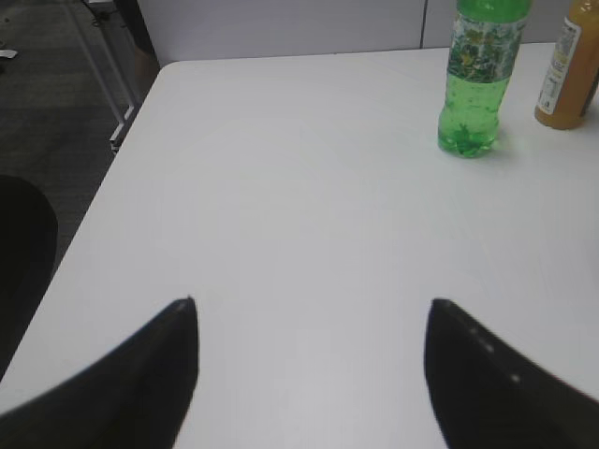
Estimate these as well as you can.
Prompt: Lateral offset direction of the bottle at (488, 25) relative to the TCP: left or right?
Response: right

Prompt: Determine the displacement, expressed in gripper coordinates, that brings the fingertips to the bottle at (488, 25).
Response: 14.3cm right, 8.2cm up and 29.4cm forward

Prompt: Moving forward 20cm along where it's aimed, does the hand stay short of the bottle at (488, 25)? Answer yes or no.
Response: yes

